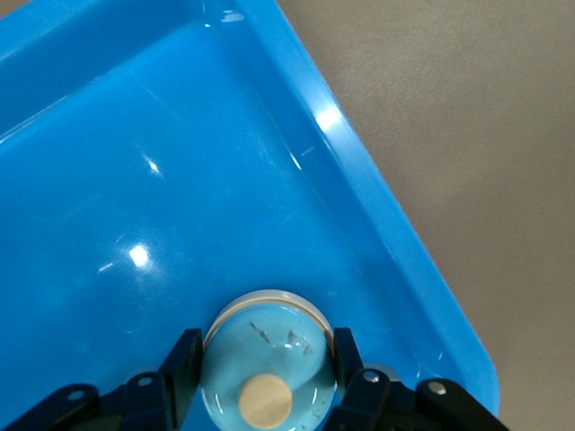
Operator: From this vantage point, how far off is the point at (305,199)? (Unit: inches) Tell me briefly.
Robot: 7.0 inches, roughly.
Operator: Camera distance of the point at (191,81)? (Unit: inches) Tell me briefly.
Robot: The camera is 6.9 inches from the point at (191,81).
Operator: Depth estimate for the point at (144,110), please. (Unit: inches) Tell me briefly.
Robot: Maybe 6.9 inches.
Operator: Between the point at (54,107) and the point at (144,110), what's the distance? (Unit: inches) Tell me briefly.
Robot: I get 1.7 inches.
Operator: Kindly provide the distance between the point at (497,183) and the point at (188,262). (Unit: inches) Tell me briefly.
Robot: Best guess: 6.6 inches.
